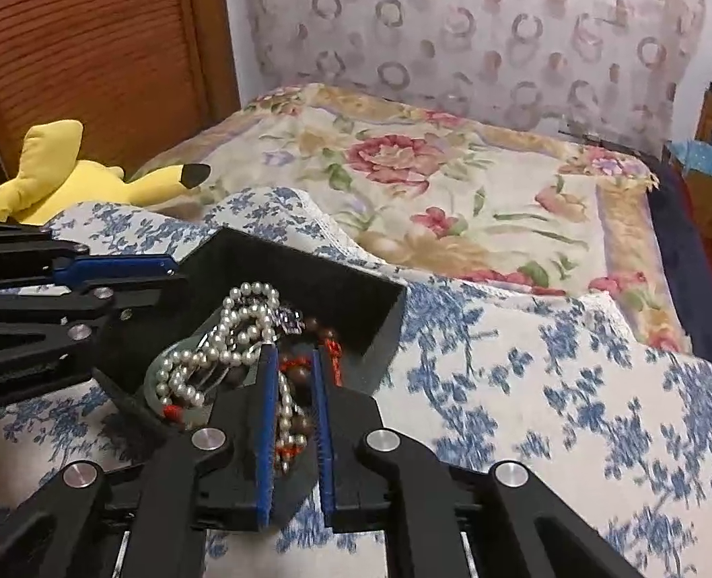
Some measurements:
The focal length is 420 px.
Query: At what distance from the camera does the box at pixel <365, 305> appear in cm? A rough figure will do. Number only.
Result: 23
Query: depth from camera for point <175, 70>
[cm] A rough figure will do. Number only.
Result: 104
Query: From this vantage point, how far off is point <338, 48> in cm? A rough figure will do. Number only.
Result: 183
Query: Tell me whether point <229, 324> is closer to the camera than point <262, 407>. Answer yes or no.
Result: No.
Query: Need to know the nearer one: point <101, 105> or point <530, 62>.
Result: point <101, 105>
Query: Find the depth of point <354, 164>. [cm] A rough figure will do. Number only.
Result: 101
